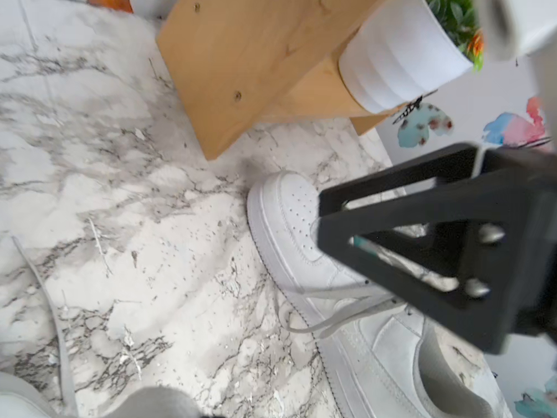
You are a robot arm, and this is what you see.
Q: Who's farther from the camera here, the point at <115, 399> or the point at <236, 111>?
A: The point at <236, 111>
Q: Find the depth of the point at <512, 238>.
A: 141 millimeters
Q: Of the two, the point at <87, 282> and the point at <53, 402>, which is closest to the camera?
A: The point at <53, 402>
